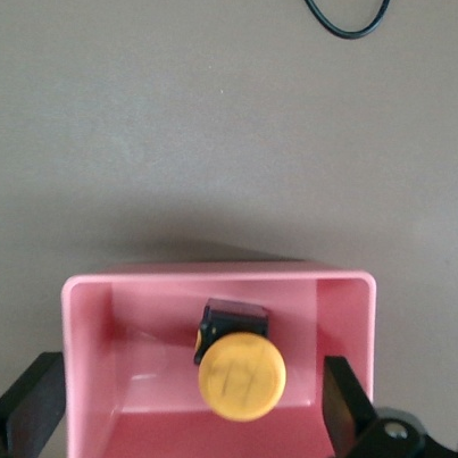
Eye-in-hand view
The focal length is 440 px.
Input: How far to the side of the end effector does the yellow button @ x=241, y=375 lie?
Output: right 0.017 m
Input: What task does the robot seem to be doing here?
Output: It looks like it's either picking an item out of a container or has just dropped one in.
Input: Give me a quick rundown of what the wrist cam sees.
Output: A pink rectangular bin sits on a plain grey surface, with a black object with a round yellow top inside it. Black gripper fingers come in at the lower left and lower right, and a loop of dark cable shows at the top edge.
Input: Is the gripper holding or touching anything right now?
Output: Nothing clearly held; fingers look open
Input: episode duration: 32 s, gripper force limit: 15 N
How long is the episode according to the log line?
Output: The episode duration is 32 s.
